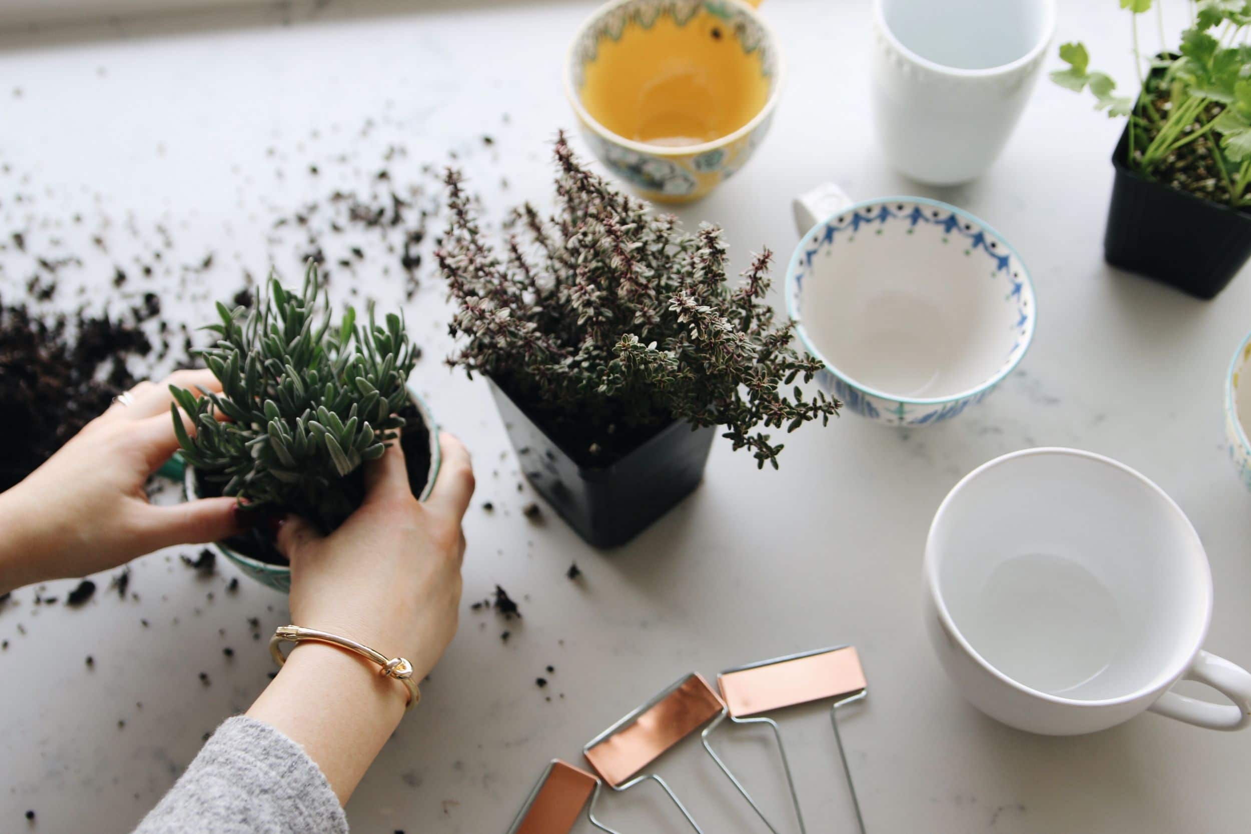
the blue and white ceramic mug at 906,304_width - 11cm.
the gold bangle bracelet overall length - 6cm.
